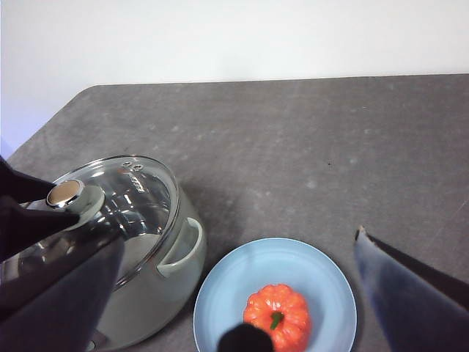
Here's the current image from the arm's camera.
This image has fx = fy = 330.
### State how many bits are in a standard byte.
Eight bits

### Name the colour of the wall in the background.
White

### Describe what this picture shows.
A silver pot with a glass lid stands on a dark grey surface beside a light blue plate holding a small red-orange pumpkin, with dark gripper parts at the edges of the view.

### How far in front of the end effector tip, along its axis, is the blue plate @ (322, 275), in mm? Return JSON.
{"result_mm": 245}

